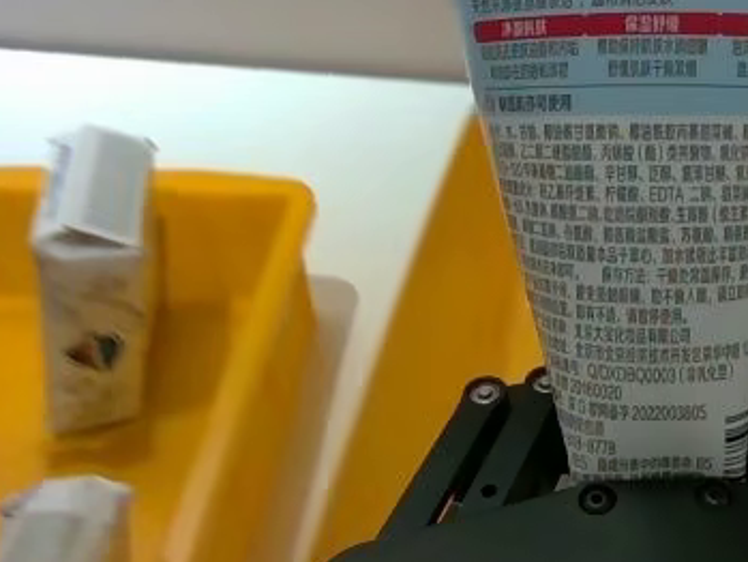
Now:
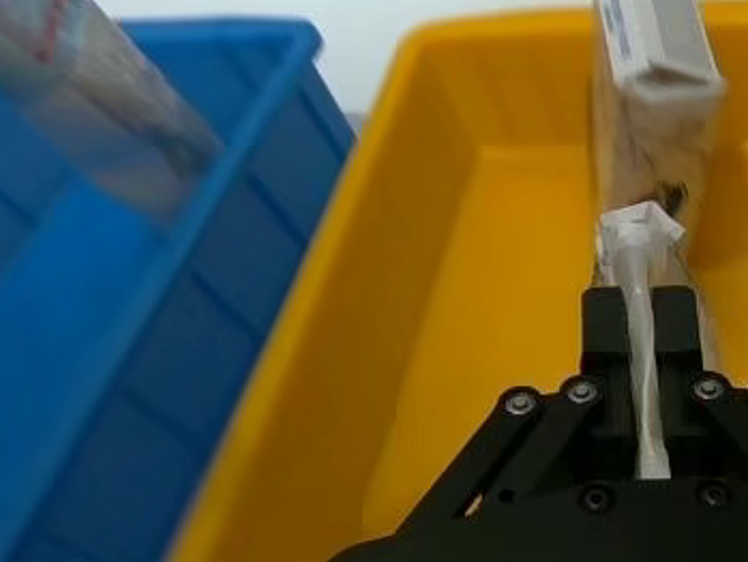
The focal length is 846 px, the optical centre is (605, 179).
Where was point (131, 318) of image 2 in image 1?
out of view
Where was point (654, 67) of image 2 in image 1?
[70, 230]
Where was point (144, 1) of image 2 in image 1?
out of view
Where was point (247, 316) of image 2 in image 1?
out of view
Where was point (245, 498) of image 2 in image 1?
out of view
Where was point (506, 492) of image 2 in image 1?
on the gripper
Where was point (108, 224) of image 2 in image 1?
out of view
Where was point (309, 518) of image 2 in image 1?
out of view
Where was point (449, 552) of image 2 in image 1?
on the gripper
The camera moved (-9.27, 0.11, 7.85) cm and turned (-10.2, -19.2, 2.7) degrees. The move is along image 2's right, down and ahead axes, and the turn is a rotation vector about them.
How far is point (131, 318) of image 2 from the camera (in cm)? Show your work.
Same point in image 1: out of view, so can't triangulate
Depth by eye ≈ 27.7 cm
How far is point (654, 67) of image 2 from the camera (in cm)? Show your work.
Same point in image 1: (70, 230)
Lens distortion: too large to triangulate
Depth by eye ≈ 24.7 cm
